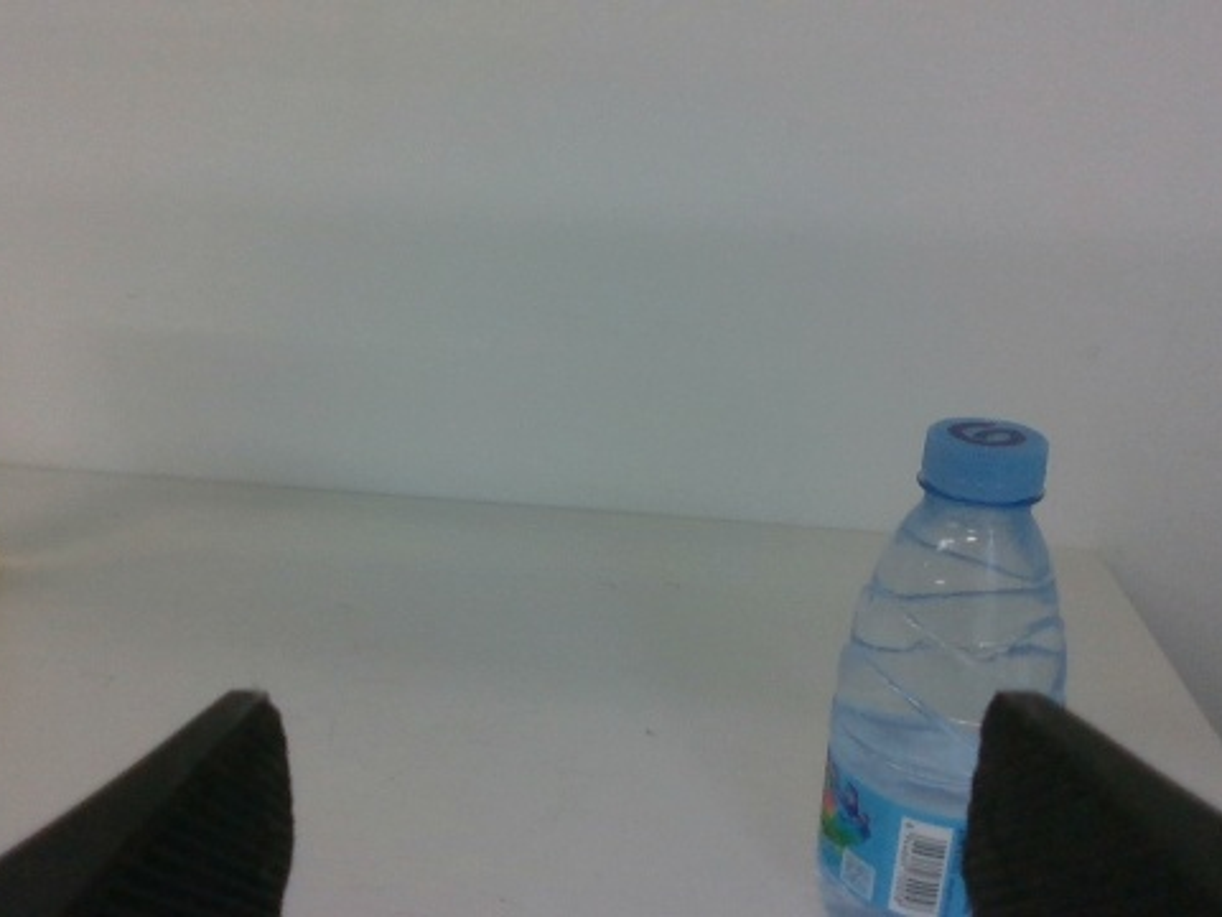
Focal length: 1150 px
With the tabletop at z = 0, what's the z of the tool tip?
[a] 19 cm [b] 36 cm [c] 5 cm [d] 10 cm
[a]
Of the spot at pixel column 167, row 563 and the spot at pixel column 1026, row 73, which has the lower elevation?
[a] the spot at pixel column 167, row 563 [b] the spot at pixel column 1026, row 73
[a]
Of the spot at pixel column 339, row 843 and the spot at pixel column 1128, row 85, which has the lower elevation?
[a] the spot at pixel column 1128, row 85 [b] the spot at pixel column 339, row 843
[b]
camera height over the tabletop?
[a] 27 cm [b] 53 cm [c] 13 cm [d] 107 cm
[a]
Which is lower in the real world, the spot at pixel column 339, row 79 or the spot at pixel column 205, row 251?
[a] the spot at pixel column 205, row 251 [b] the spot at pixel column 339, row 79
[a]
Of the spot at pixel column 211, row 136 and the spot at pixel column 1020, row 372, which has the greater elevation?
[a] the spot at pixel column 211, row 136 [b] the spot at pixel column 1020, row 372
[a]
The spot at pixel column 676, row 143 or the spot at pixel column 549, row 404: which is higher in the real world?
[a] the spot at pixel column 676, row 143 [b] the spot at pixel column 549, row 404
[a]
